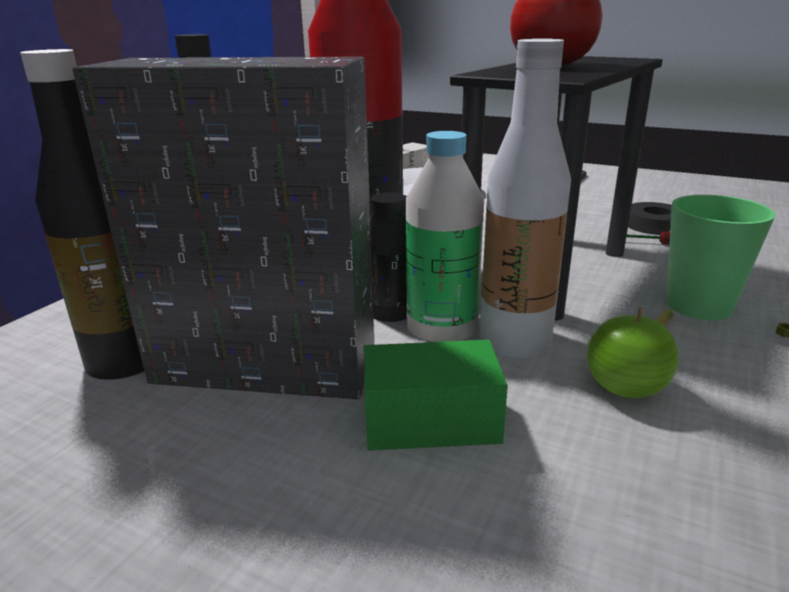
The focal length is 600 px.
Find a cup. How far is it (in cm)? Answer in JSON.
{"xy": [713, 252], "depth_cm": 49.3}
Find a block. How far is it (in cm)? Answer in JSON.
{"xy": [434, 395], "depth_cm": 36.4}
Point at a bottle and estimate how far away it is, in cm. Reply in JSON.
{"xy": [444, 243], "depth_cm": 46.1}
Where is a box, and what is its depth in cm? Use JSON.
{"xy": [239, 216], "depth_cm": 37.9}
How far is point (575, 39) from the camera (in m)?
0.50
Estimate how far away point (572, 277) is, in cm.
61.2
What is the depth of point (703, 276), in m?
0.51
